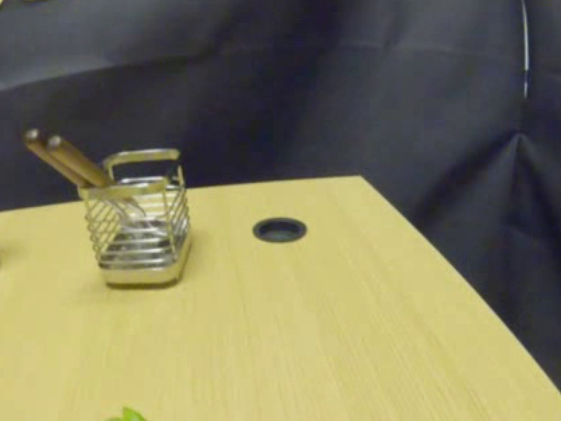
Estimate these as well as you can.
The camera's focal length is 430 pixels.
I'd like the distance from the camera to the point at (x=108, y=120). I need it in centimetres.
63.9 cm
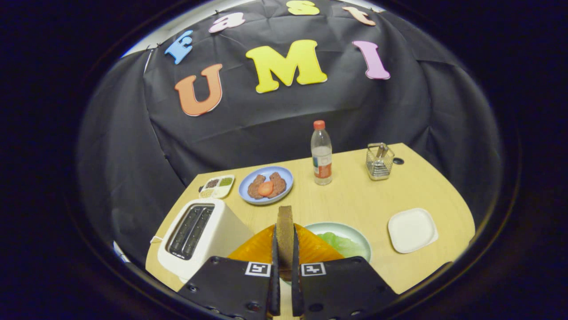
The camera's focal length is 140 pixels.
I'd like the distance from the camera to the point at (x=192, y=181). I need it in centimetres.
65.0 cm
